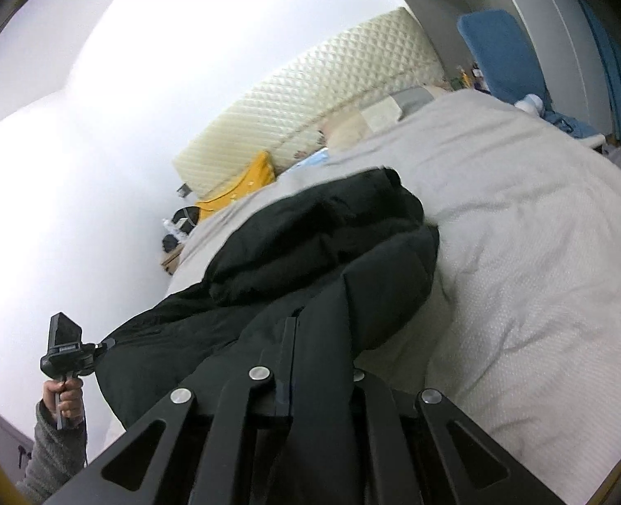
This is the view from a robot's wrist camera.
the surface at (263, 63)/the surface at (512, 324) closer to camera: The surface at (512, 324).
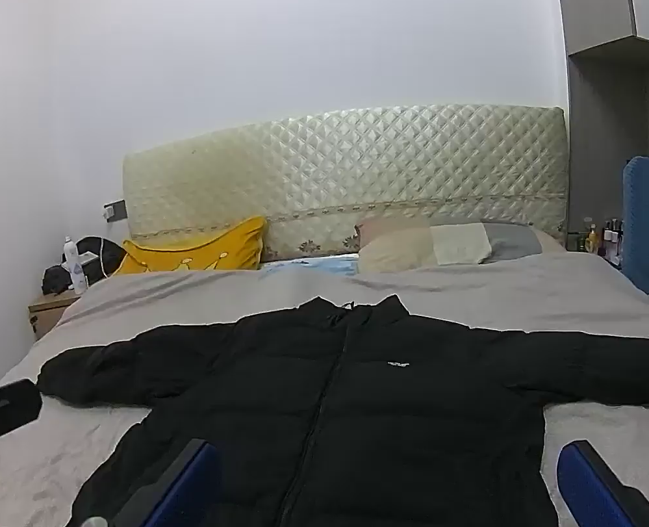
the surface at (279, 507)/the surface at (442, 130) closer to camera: The surface at (279, 507).
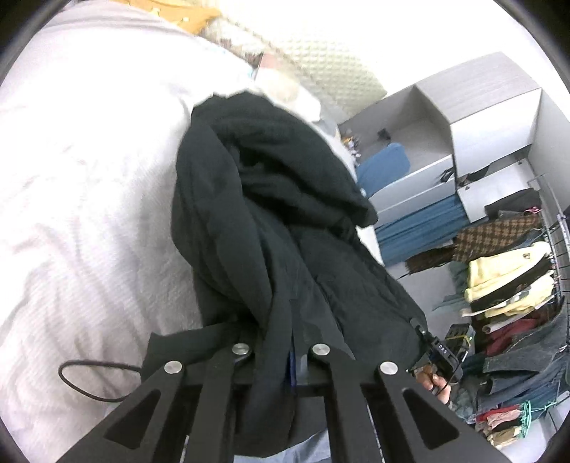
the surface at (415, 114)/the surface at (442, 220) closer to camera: The surface at (415, 114).
